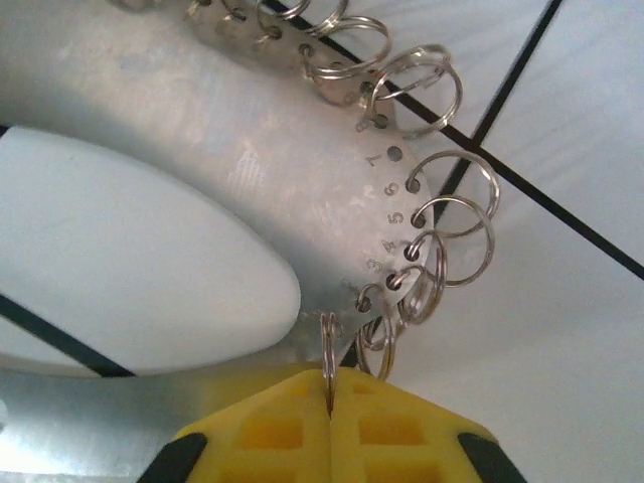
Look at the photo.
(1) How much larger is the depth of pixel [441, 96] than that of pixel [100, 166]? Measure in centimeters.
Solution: 2.2 centimeters
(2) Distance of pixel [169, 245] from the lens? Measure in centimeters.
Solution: 9.4 centimeters
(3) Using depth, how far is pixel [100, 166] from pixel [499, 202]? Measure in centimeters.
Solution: 10.6 centimeters
